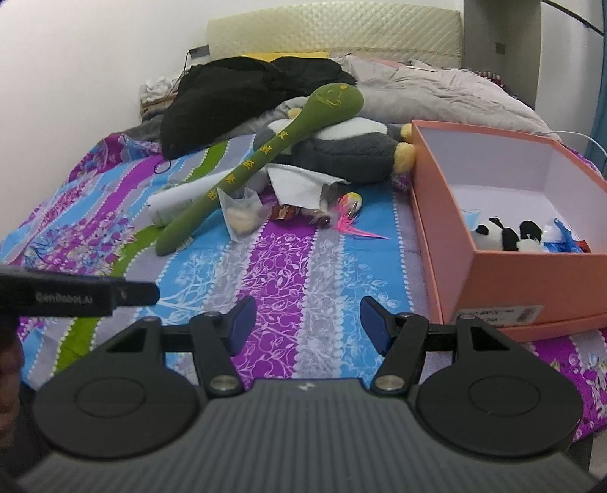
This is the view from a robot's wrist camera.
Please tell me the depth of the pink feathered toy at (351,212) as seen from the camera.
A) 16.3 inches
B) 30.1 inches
A)
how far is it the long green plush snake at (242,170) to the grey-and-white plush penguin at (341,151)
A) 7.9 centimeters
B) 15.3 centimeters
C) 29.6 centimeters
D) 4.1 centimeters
B)
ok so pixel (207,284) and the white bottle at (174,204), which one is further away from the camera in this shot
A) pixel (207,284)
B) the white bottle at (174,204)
B)
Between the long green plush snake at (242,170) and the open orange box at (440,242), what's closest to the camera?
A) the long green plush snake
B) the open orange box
B)
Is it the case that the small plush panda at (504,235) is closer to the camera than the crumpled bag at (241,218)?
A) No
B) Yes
B)
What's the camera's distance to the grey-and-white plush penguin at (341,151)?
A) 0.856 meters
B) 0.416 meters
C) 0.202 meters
B)
